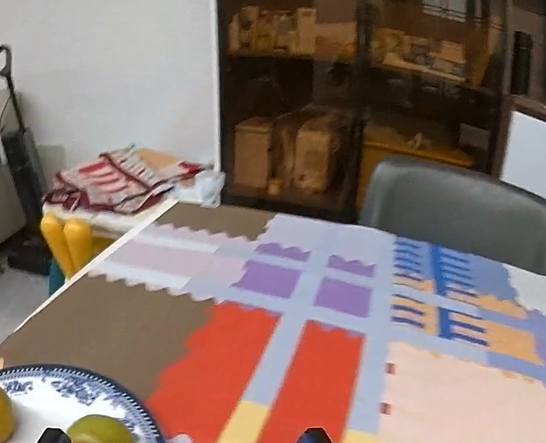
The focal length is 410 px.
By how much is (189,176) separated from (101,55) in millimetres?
713

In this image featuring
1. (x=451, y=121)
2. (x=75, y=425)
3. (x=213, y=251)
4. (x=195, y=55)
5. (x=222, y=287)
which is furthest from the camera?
(x=195, y=55)

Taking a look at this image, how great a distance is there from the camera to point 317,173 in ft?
4.422

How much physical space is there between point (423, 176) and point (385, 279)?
0.783 feet

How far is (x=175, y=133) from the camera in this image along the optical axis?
164.4 centimetres

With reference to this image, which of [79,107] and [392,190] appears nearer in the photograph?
[392,190]

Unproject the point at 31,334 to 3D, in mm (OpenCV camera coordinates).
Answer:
(-232, 102, 336)

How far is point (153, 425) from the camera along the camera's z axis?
24.7 cm

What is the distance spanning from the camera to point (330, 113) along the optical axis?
4.304 feet

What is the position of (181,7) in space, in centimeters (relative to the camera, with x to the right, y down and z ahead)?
(-29.4, -84.9, 142.5)

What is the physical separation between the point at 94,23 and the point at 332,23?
3.282 ft

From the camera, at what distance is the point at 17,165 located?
5.264ft

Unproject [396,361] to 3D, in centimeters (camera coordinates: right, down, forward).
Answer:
(11.9, 12.2, 35.4)

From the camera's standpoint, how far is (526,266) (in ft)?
1.972

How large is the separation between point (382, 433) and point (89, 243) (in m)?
1.078

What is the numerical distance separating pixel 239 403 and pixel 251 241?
0.913 ft

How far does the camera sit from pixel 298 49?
3.894 feet

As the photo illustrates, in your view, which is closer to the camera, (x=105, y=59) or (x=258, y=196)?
(x=258, y=196)

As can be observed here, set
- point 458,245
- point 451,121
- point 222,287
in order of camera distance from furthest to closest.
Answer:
1. point 451,121
2. point 458,245
3. point 222,287

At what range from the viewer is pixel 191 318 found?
38.6cm

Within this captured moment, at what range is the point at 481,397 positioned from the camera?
1.045 ft

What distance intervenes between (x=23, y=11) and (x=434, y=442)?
7.060 feet

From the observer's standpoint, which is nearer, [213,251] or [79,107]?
[213,251]
